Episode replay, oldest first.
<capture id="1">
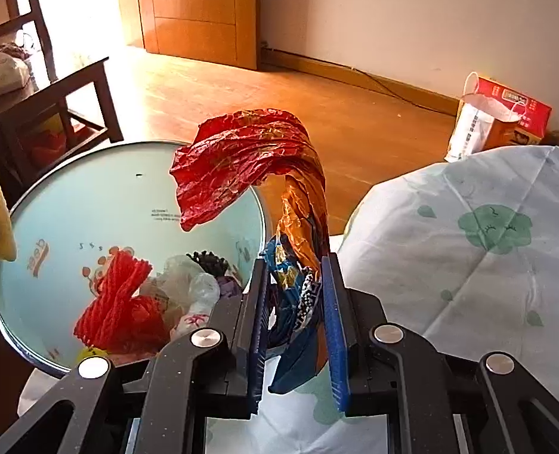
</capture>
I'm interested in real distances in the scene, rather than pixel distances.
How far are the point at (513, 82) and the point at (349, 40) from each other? I'd say 0.79 metres.
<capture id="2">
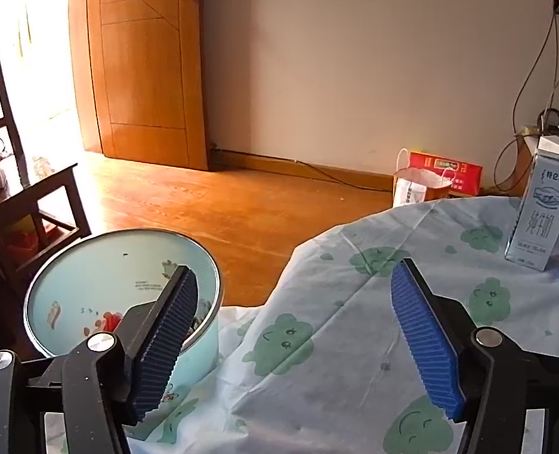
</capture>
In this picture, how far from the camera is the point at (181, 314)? That's 0.10 metres.
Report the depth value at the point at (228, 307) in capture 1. Estimated at 0.10 metres.
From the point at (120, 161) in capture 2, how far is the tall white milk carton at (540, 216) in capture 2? About 2.25 metres, straight-line.
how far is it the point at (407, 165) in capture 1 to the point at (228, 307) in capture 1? Somewhere around 1.28 metres.
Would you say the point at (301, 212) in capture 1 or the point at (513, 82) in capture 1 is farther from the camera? The point at (513, 82) in capture 1 is deeper.
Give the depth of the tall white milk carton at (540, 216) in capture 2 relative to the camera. Looks like 0.33 metres.
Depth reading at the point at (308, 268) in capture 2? 0.37 metres from the camera.
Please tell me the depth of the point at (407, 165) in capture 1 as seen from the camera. The point at (407, 165) in capture 1 sits about 1.26 metres away.
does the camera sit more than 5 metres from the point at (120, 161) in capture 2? nope
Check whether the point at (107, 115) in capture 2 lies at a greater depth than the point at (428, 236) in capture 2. yep
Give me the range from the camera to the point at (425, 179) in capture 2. The depth is 1.37 metres.
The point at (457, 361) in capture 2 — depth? Approximately 0.07 metres.
